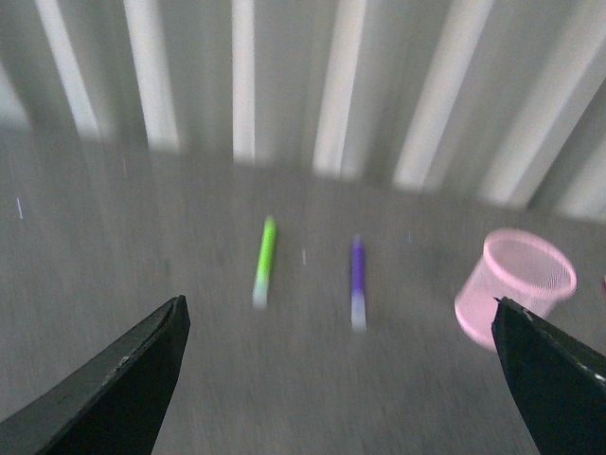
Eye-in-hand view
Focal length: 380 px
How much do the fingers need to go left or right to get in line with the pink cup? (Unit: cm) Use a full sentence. To be in line with the pink cup, the fingertips should slide 23.4 centimeters to the right.
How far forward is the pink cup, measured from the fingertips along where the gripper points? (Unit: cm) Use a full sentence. To be level with the pink cup, the gripper must still advance 26.3 centimeters.
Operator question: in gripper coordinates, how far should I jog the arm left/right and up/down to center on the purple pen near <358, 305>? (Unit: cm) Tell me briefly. Move 5.5 centimeters to the right and 22.1 centimeters down.
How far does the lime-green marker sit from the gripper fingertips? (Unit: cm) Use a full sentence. The Euclidean distance from the gripper fingertips to the lime-green marker is 37.6 centimeters.
